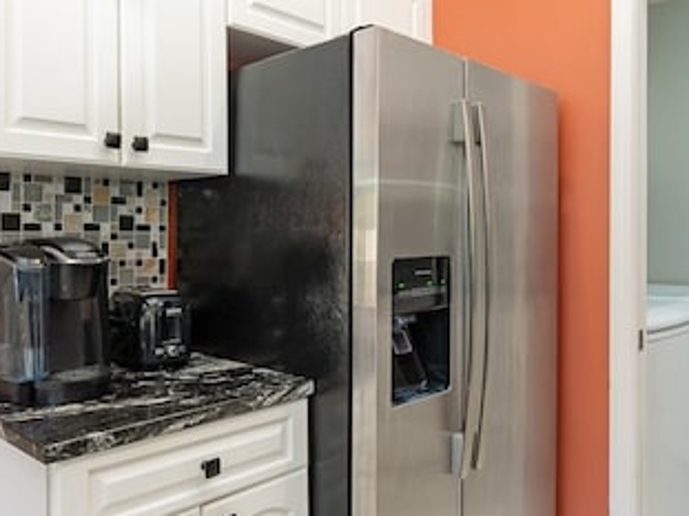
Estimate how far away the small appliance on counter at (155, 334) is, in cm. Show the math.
Edge pixels: (150, 288), (150, 370)
True size ≈ 21.6 cm
Apparent size = 370 - 288 = 82 px
Focal length ≈ 630 px
Depth = focal length × true size / apparent size = 630 × 21.6 / 82 = 166.0 cm
